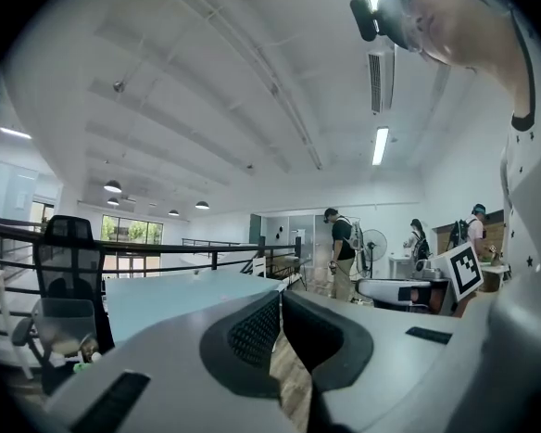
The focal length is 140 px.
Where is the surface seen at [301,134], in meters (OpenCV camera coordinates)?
(0.687, -1.864, 2.906)

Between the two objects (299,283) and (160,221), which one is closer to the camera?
(299,283)

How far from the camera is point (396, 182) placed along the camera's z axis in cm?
307.7

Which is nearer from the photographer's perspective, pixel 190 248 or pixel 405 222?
pixel 190 248

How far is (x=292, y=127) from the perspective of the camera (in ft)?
8.800

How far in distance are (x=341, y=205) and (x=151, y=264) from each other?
28.679ft

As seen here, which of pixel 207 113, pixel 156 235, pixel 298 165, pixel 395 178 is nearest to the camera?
pixel 207 113

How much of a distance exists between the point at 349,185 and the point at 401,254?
245.5 centimetres

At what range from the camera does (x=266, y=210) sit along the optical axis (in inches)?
209.59

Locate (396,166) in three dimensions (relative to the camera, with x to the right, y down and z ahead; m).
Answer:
(3.628, -1.500, 3.075)

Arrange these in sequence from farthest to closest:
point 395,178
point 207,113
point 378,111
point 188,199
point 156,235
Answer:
1. point 188,199
2. point 156,235
3. point 395,178
4. point 207,113
5. point 378,111

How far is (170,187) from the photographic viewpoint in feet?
18.216

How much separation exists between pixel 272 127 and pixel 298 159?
1.516 metres

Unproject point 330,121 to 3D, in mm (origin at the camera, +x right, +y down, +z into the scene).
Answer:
(1230, -2010, 2504)

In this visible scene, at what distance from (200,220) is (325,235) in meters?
6.044

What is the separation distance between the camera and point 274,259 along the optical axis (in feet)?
9.511

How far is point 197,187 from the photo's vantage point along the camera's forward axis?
6052 mm

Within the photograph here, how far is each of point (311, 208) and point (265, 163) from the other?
2190 mm

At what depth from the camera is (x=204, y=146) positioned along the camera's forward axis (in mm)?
3581

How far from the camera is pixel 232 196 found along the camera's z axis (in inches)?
247.31

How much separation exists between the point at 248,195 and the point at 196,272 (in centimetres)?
502.1

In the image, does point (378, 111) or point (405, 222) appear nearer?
point (378, 111)

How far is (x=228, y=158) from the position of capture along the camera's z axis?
170.00 inches
